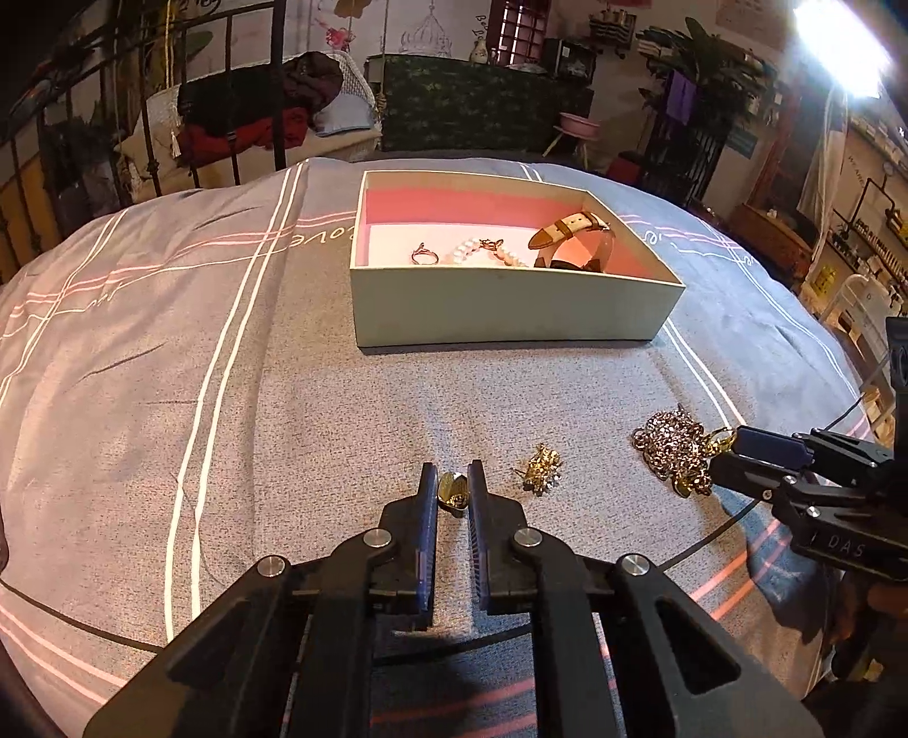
Give the 3D distance separating the gold brooch located at (541, 468) and the pale green box located at (511, 306). I need it in centimeters. Reply in plain English.
=> My estimate is 8.3 cm.
Please identify which of the small gold pendant and the pale green box is nearest the camera. Reply in plain English.
=> The small gold pendant is closer.
What's the distance from my viewpoint to the gold brooch? I need it in centimeters. Reply in plain English.
=> 13.7 cm or so.
What's the actual width across the gold brooch? I need it in centimeters. Reply in plain English.
=> Looks like 2.0 cm.
